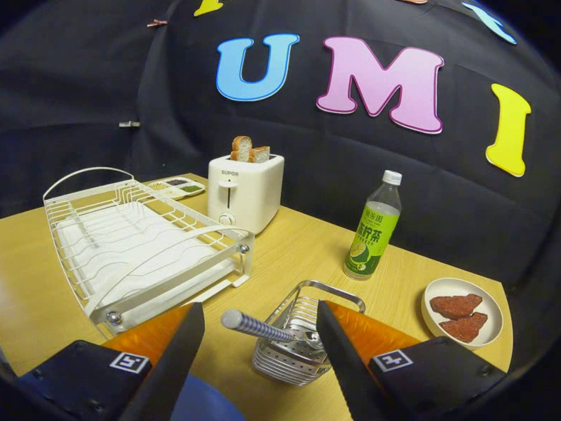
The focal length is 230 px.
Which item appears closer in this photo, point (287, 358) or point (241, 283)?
point (287, 358)

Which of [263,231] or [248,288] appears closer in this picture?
[248,288]

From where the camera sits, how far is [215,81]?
0.686 meters

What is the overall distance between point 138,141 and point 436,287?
1197 millimetres

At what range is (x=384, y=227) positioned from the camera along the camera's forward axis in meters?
0.328

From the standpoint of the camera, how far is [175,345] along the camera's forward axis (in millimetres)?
81

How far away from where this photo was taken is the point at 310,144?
624 millimetres

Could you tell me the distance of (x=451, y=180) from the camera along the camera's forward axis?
0.479 meters

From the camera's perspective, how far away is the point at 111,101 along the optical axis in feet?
2.263

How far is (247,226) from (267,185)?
0.101 metres

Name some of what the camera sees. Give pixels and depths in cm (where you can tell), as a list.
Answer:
- green bottle (372, 229): 33.6 cm
- small tray (178, 188): 61.1 cm
- wooden table (301, 246): 47.5 cm
- toaster (244, 193): 41.3 cm
- white dish rack (138, 246): 34.1 cm
- spoon (255, 325)

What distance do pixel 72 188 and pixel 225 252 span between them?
2.856 feet

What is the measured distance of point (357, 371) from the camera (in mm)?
69

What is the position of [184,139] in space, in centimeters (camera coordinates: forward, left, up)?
(83.9, 38.1, 33.2)

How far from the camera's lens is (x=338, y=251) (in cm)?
47.1

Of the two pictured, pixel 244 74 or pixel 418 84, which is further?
pixel 244 74

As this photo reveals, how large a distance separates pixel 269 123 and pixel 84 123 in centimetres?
75.5

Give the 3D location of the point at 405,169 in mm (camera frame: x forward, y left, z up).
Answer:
(531, -324, 120)
